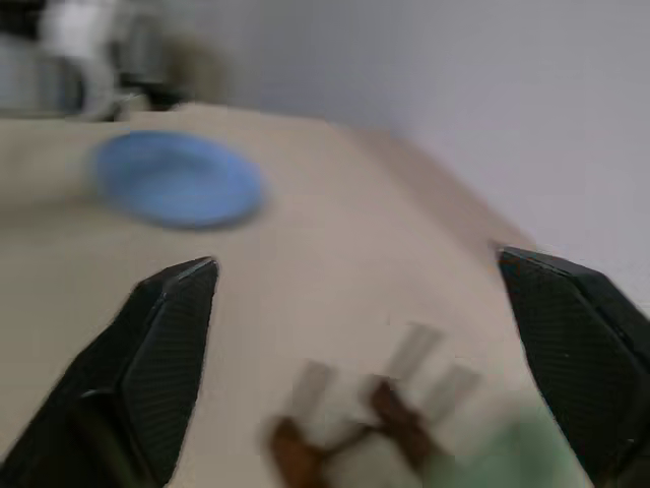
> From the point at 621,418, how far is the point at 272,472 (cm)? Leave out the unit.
24.9
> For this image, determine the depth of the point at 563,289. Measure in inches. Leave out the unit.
3.0
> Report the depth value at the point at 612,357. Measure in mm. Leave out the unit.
64
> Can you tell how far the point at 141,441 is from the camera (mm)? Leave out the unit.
62
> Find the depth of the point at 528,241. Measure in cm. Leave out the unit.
72.7
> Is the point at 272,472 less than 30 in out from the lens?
yes
